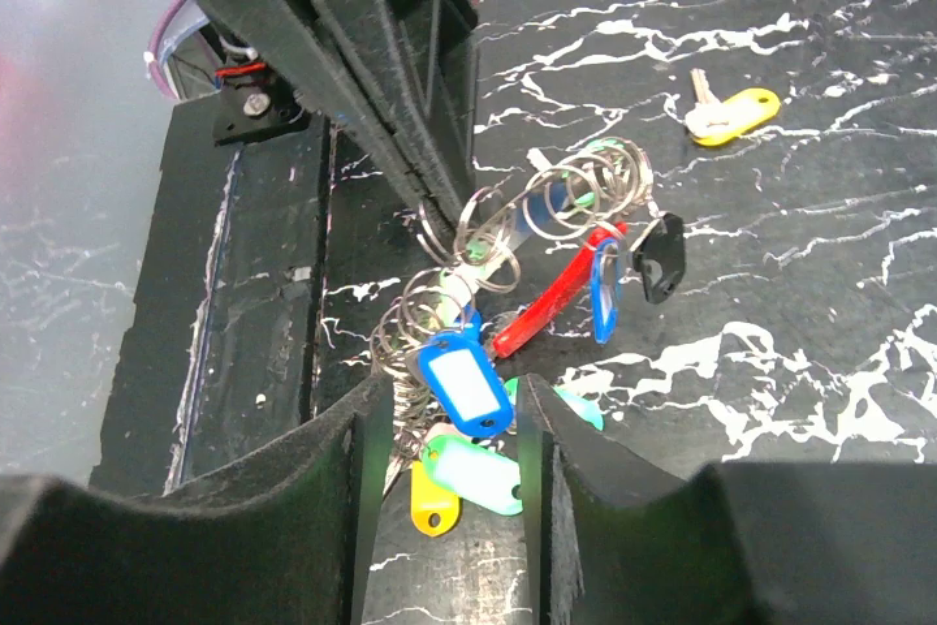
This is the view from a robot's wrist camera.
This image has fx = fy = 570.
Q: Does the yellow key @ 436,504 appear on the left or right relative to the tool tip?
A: Left, as far as I can tell.
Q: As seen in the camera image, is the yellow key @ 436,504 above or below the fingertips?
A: The yellow key @ 436,504 appears below the fingertips in the camera image.
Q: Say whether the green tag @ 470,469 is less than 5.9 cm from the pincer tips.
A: no
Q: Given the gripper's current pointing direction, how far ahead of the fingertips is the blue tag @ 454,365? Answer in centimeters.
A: About 2.5 cm, forward only.
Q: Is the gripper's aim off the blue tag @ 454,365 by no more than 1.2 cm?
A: no
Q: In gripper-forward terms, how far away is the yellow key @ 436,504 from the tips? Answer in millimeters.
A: Around 11 mm forward.
